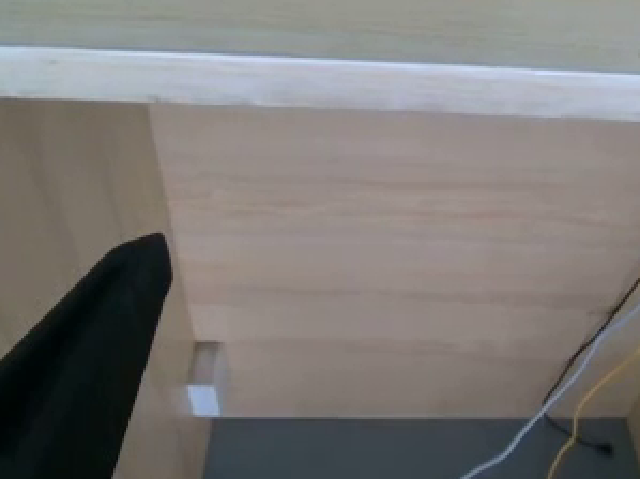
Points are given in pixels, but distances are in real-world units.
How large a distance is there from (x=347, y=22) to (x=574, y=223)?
68.3cm

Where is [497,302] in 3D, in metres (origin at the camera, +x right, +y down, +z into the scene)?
(0.248, 0.092, 0.975)

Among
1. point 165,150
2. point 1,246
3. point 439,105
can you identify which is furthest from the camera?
point 165,150

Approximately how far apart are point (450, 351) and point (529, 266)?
0.205 m

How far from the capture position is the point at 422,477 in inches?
42.94

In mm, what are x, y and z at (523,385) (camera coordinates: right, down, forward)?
(330, 242, 1119)

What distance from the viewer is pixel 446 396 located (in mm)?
1140

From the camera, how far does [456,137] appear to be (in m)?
0.788

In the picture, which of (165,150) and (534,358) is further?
(534,358)

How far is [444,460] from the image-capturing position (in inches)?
43.57

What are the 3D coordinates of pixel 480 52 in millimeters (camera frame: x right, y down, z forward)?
(57, -66, 252)

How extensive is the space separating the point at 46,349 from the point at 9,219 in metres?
0.405

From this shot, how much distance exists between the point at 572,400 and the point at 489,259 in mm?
380

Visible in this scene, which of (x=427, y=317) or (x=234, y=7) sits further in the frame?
(x=427, y=317)

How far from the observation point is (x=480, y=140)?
31.09 inches

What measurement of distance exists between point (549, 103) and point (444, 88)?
0.129ft

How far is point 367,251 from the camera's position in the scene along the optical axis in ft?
2.991

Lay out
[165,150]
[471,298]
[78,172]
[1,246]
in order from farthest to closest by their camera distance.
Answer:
1. [471,298]
2. [165,150]
3. [78,172]
4. [1,246]

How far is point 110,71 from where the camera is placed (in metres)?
0.258

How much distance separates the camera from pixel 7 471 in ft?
0.266

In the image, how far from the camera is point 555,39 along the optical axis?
0.852ft

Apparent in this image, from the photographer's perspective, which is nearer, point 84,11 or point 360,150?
point 84,11

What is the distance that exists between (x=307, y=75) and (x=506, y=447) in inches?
39.61
